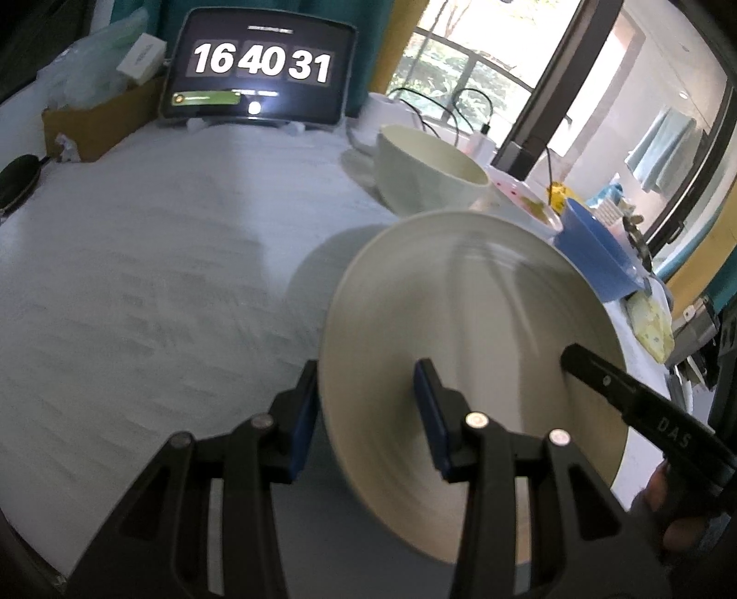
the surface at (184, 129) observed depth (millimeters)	245
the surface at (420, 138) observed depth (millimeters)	276
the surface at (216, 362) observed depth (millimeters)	123
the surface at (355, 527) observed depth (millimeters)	96
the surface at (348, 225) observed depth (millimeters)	224
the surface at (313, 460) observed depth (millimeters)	112
